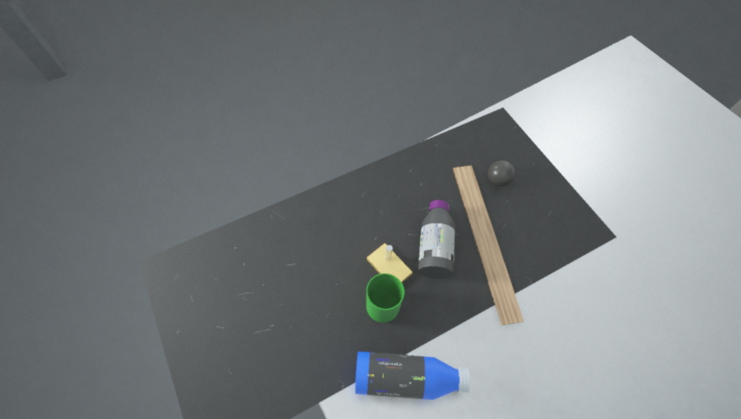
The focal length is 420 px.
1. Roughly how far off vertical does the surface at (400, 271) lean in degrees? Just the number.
90
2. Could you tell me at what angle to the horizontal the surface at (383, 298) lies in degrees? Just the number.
0
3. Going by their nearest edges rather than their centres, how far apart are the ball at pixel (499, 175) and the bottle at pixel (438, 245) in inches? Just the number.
3.6
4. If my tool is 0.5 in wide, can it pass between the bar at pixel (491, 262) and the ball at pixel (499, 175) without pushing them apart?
Yes.
